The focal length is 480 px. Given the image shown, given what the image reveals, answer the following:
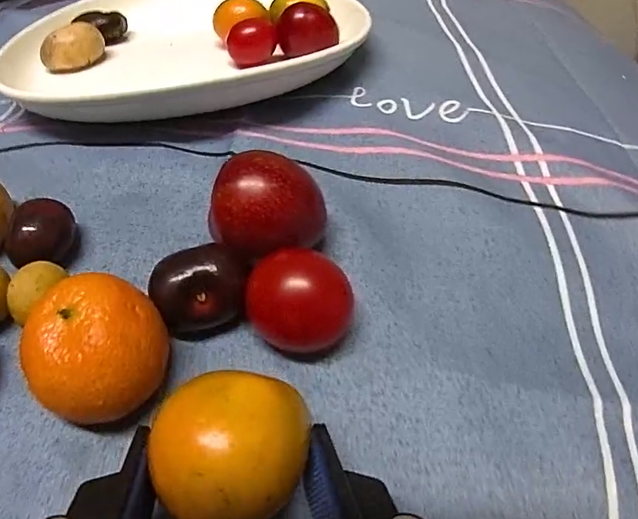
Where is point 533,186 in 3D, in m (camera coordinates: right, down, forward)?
(0.103, -0.037, 0.209)

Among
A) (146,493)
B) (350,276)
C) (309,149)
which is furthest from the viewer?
(309,149)

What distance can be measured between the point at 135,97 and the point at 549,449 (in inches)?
8.43

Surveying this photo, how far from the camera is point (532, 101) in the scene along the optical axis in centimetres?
26.6

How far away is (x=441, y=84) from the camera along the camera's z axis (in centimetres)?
27.2

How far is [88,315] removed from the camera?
0.372ft

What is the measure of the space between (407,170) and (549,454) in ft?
0.439

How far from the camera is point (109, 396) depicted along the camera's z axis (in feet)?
0.364

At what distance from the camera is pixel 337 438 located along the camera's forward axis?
0.128 metres

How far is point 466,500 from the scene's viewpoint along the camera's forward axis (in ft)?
0.382

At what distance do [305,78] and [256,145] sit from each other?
4.9 centimetres

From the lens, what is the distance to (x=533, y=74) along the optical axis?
29.5cm

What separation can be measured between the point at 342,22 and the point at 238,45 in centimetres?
8.3

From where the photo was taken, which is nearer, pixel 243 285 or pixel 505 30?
pixel 243 285

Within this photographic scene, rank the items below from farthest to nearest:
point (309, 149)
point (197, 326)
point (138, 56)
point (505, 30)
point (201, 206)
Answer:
1. point (505, 30)
2. point (138, 56)
3. point (309, 149)
4. point (201, 206)
5. point (197, 326)

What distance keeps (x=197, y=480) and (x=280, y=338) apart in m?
0.056

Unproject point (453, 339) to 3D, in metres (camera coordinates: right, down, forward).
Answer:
(0.046, 0.026, 0.153)

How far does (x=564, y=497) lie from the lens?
0.379 ft

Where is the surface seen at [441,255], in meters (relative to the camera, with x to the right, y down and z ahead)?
(0.048, -0.002, 0.179)

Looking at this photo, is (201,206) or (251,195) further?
(201,206)

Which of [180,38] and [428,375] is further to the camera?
[180,38]

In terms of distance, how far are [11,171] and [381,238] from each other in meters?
0.188

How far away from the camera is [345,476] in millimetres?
93
